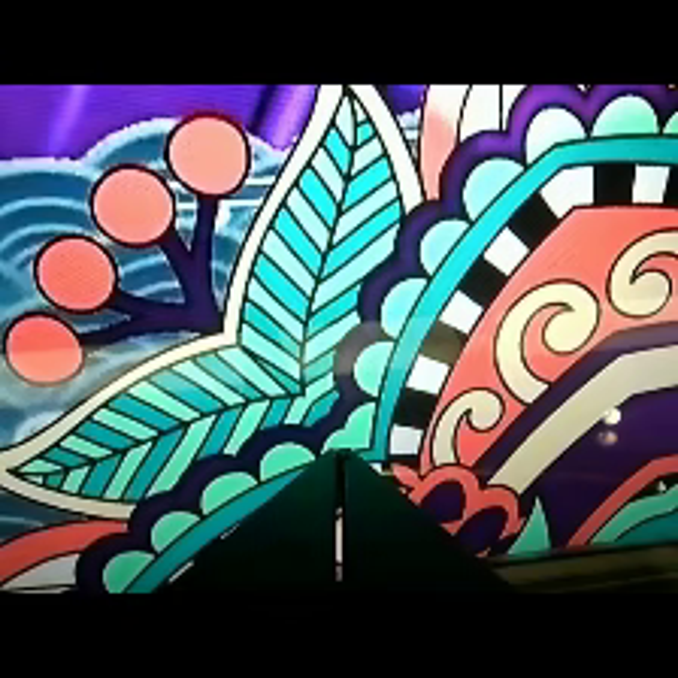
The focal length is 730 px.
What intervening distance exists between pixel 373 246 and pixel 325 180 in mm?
34

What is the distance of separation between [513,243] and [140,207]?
5.96 inches

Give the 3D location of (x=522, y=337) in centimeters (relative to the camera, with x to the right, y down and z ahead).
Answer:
(9.0, -0.6, 31.9)

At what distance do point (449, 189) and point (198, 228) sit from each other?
0.101 meters

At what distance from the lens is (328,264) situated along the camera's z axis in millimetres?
297

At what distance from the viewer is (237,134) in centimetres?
27.3

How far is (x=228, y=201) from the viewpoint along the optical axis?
0.928 feet

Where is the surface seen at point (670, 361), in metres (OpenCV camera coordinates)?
(0.161, 0.005, 0.329)

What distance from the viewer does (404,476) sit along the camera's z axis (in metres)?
0.339

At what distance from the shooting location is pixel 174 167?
27.6cm

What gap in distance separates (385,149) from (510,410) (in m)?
0.132

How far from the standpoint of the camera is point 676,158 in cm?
29.5

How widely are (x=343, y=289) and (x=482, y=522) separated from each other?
139 mm

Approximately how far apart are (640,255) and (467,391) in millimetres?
93

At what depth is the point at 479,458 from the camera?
1.114 feet

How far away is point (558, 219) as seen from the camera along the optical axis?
300 mm

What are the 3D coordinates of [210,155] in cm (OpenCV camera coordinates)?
(-4.0, -7.4, 27.6)

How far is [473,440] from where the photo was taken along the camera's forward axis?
0.336 meters
